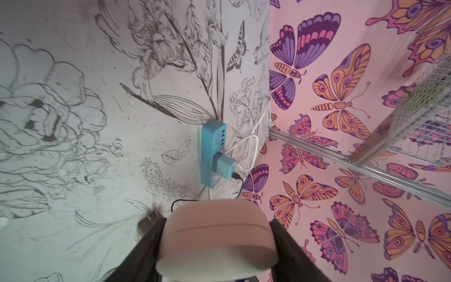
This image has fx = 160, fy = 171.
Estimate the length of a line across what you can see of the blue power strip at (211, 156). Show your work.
True size ≈ 15.8 cm
Edge pixels: (209, 187), (214, 119)
Size in pixels = √((214 - 209)² + (187 - 119)²) = 68 px
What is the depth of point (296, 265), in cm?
6.2
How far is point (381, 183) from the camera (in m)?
0.674
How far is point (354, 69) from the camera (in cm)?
43.2
